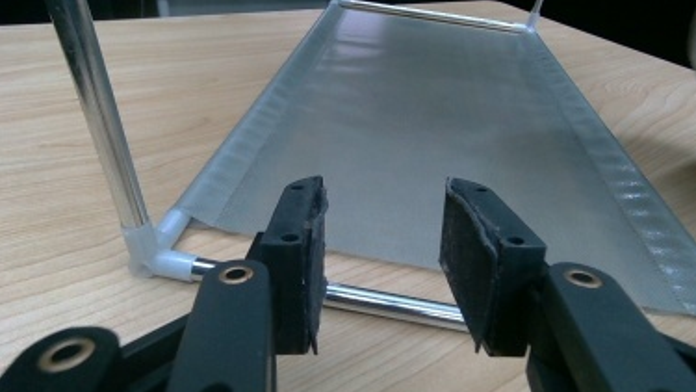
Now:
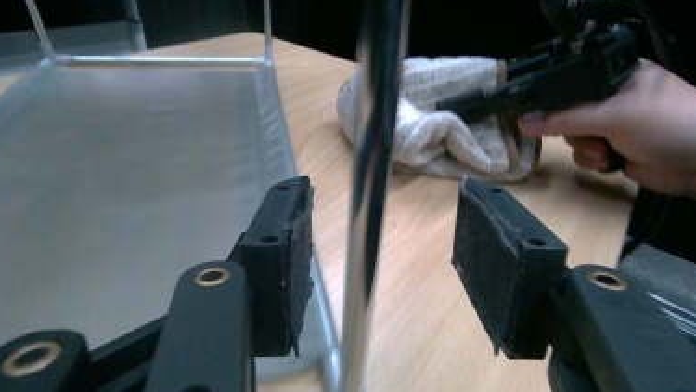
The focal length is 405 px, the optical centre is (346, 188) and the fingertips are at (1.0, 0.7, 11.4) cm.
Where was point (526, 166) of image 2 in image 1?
out of view
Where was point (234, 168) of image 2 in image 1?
[540, 116]
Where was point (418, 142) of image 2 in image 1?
out of view
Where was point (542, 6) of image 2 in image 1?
out of view
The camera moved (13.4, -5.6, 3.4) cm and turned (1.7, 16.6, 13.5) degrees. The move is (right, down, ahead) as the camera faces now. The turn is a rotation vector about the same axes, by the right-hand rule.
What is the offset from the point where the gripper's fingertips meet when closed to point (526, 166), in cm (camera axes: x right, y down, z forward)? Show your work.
In image 1: out of view, so can't triangulate
Depth ≈ 33.2 cm
Right of the camera = (x - centre x) · depth / focal length = (526 - 346) · 33.2 / 405 = 14.8 cm
Down from the camera = (y - centre y) · depth / focal length = (166 - 188) · 33.2 / 405 = -1.8 cm
Offset = (right, down, depth) - fingertips = (14.8, -1.8, 33.2) - (1.0, 0.7, 11.4) = (13.8, -2.5, 21.8) cm
Would the fingertips close on that exact spot? no
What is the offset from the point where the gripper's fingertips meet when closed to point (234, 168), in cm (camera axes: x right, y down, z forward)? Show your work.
In image 1: (540, 116)
Lens distortion: small
With the camera's turn undone = (540, 116) rotated by (-1.7, -16.6, -13.5) degrees = (392, 107)
Parallax in x = 392 - 234 = 158 px
Pixels from centre = 392 - 346 = 46 px
Depth = (focal length · move right - pixels from centre · move ahead) / parallax = (405 · 13.4 - 46 · 3.4) / 158 = (5427 - 156.4) / 158 = 5270.6 / 158 = 33.4 cm
Right of the camera = (x - centre x) · depth / focal length = (234 - 346) · 33.4 / 405 = -9.2 cm
Down from the camera = (y - centre y) · depth / focal length = (168 - 188) · 33.4 / 405 = -1.6 cm
Offset = (right, down, depth) - fingertips = (-9.2, -1.6, 33.4) - (1.0, 0.7, 11.4) = (-10.2, -2.3, 22.0) cm
Would the fingertips close on that exact spot? no
